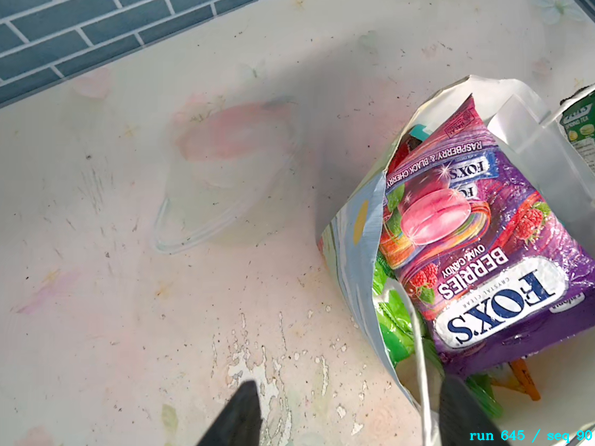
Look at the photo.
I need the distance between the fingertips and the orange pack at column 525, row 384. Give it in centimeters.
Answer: About 23.5 centimetres from the orange pack at column 525, row 384.
